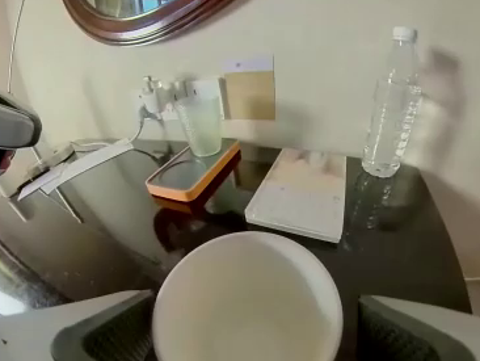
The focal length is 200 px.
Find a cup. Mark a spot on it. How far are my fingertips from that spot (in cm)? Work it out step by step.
Where the fingertips would meet: at (244, 291), depth: about 10.7 cm
Cup: at (198, 114), depth: about 29.6 cm
Ahead = object depth - fingertip depth = 29.6 - 10.7 = 18.9 cm
Right of the fingertips: about -8.6 cm
Down from the fingertips: about -18.7 cm
Total distance = sqrt(ahead^2 + right^2 + down^2) = sqrt(18.9^2 + (-8.6)^2 + (-18.7)^2) = 27.9 cm
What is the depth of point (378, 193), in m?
0.261
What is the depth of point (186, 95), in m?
0.395
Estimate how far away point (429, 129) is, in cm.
27.0
